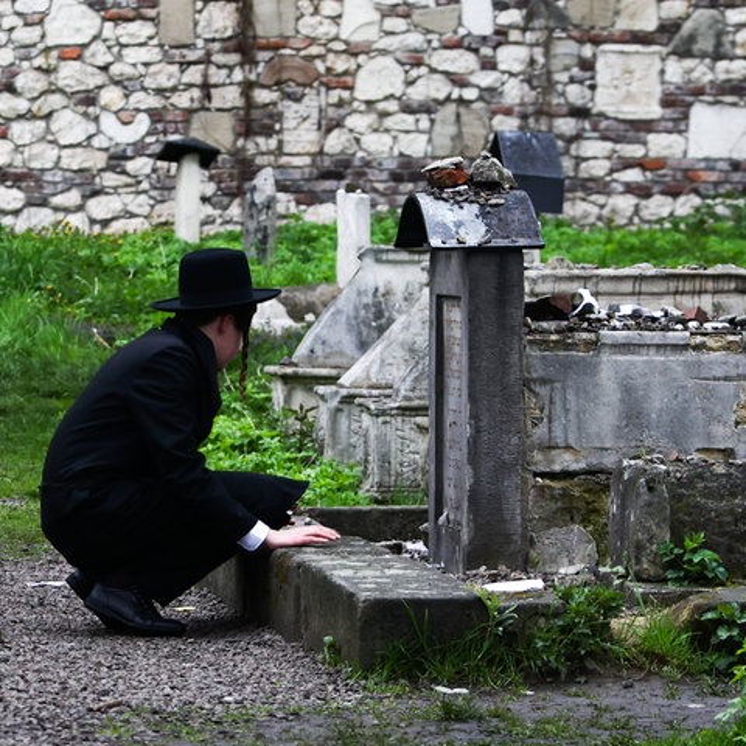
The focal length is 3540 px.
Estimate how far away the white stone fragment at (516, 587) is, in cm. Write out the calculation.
Opposite edges: (483, 589), (545, 584)
True span ≈ 19.1 cm
Span in pixels = √((545 - 483)² + (589 - 584)²) = 62 px
Depth = focal length · true span / span in pixels = 3540 · 19.1 / 62 = 1090.5 cm
